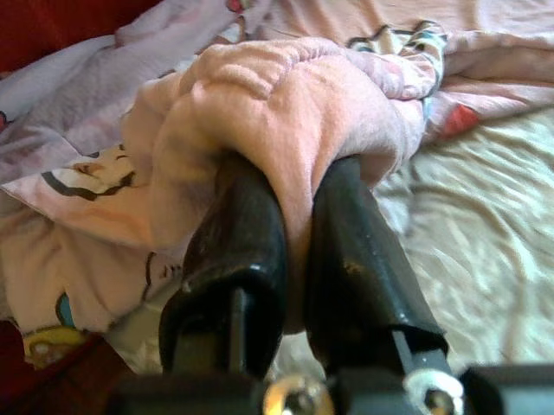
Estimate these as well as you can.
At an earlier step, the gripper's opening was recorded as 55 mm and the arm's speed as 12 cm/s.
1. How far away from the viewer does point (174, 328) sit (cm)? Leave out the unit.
7.4
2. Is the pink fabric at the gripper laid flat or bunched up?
Bunched up
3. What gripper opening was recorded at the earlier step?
The recorded gripper opening was 55 mm.
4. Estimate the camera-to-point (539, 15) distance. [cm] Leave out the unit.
49.6
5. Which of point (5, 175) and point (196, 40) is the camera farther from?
point (196, 40)
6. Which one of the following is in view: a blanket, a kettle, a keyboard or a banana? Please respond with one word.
Blanket
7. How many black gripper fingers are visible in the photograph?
Two fingers
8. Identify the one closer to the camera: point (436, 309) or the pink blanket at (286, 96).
pink blanket at (286, 96)
